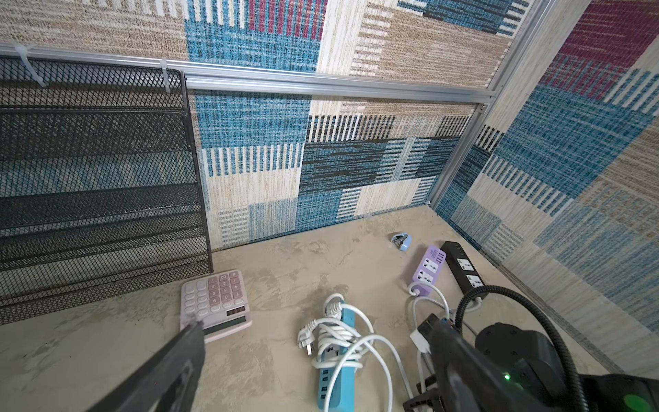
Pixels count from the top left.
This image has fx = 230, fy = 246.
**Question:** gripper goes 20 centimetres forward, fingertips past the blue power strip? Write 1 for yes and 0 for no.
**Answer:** 1

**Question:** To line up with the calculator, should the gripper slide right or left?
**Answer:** left

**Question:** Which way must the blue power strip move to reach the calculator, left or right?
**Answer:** left

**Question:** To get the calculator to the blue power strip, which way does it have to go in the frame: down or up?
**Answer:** down

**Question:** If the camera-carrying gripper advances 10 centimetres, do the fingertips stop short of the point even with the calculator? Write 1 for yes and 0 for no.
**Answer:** 1

